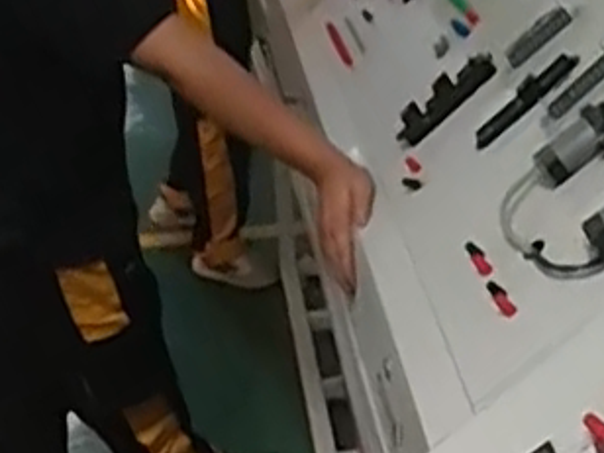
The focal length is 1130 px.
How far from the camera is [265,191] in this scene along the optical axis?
9.394 feet

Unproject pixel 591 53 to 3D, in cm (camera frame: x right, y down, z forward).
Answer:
(30.8, -18.4, 121.0)

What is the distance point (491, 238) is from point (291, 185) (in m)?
1.622

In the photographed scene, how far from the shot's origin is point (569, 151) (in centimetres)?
108.6

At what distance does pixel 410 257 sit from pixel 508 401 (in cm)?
41.3

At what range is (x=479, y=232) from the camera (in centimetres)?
112.2

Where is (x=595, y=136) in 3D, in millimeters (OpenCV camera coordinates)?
(280, -86, 1084)

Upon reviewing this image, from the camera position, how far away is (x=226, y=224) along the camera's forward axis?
9.813 feet

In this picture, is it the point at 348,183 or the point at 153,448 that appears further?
the point at 153,448

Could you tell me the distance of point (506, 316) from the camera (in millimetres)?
1020

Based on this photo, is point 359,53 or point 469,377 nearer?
point 469,377

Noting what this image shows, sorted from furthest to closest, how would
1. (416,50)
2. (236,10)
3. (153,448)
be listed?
1. (236,10)
2. (153,448)
3. (416,50)

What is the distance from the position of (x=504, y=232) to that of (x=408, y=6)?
2.171 ft

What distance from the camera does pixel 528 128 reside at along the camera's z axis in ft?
3.992

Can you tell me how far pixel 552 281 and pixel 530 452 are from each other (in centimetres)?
21.4

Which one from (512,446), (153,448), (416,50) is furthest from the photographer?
(153,448)

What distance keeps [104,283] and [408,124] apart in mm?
520

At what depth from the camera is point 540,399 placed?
0.858 m

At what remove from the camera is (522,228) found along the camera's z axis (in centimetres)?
110.9

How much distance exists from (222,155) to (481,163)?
1.535 metres

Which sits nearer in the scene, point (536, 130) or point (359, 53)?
point (536, 130)

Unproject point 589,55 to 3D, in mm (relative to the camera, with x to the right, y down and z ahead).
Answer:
(309, -183, 1222)

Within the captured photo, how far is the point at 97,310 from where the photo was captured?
165.9 cm
